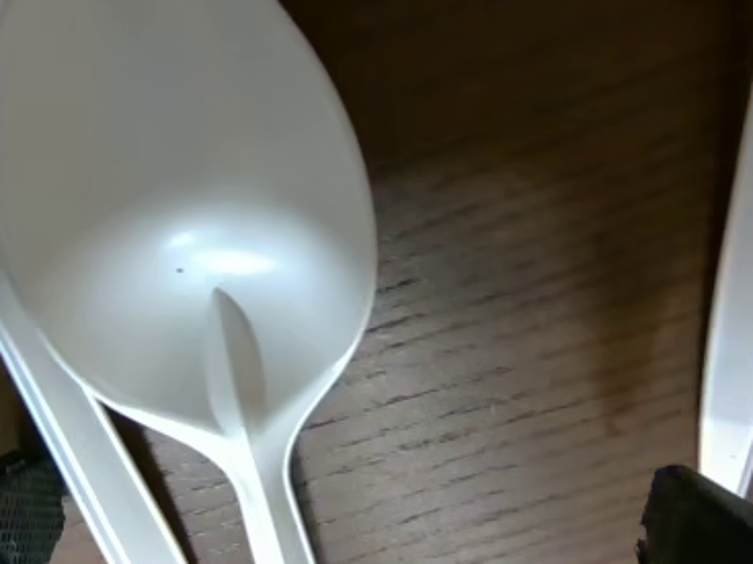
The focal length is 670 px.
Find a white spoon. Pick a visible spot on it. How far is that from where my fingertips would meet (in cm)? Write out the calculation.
Where the fingertips would meet: pixel (345, 512), depth ≈ 9.5 cm
White spoon: pixel (177, 179), depth ≈ 7.2 cm
Ahead = object depth - fingertip depth = 7.2 - 9.5 = -2.3 cm
Right of the fingertips ≈ -1.8 cm
Down from the fingertips ≈ -4.4 cm
Straight-line distance = √(ahead² + right² + down²) = √((-2.3)² + (-1.8)² + (-4.4)²) = 5.3 cm
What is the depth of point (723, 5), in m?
0.072
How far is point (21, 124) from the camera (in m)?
0.068
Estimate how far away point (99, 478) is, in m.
0.098
